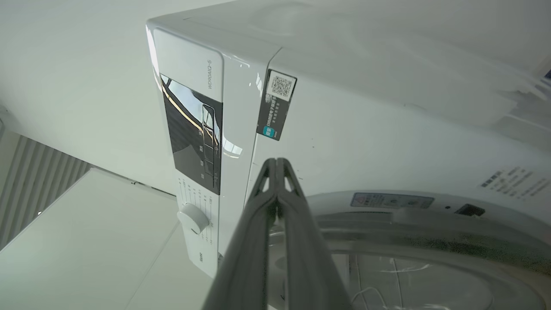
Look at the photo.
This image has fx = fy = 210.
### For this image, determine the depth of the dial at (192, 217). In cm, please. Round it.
36 cm

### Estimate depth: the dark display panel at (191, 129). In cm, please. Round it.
26 cm

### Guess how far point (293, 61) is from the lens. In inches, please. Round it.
8 in

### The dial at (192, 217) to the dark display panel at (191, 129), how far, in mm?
175 mm

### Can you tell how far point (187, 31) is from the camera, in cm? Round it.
22 cm

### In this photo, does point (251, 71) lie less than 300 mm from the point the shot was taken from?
yes

